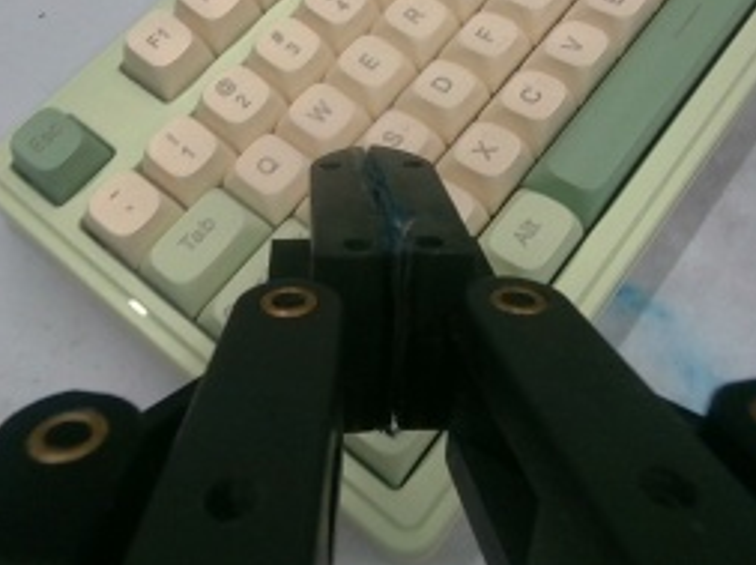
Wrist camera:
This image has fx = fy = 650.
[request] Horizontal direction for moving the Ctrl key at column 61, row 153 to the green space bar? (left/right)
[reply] right
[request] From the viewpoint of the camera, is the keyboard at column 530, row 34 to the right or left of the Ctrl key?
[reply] right
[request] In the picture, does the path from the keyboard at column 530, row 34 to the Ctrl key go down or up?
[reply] down
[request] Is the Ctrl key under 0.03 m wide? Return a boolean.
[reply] true
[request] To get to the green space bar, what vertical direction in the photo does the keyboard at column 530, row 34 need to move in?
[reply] down
